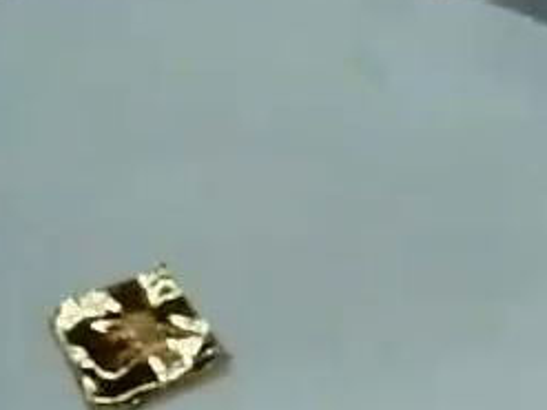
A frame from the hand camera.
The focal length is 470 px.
**Question:** Quick check: width of the crinkled gold foil packet near x=133, y=335?
[A] 0.061m
[B] 0.092m
[C] 0.041m
**Answer:** A

**Question:** What's the camera depth reading for the crinkled gold foil packet near x=133, y=335?
[A] 0.358m
[B] 0.202m
**Answer:** B

